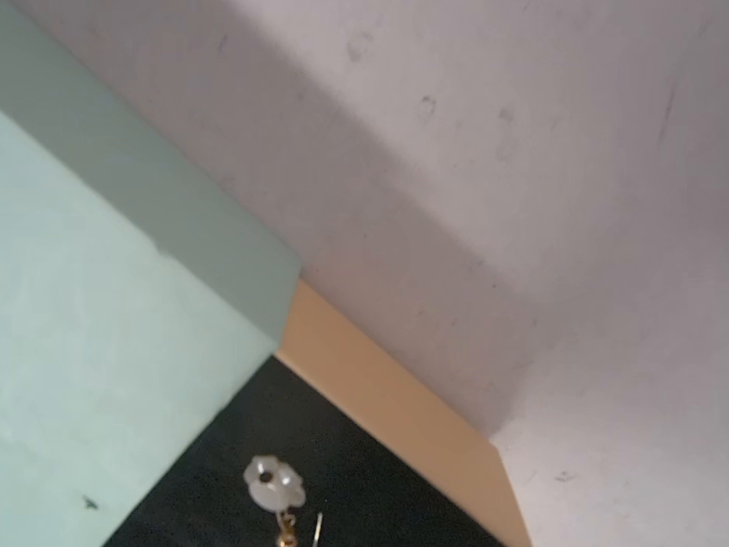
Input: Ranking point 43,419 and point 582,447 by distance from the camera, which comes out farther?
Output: point 582,447
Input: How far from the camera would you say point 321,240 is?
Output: 10.9 centimetres
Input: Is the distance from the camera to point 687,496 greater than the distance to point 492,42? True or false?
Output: true
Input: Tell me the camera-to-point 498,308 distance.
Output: 11.7 centimetres
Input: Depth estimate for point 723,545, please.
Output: 14.3 centimetres
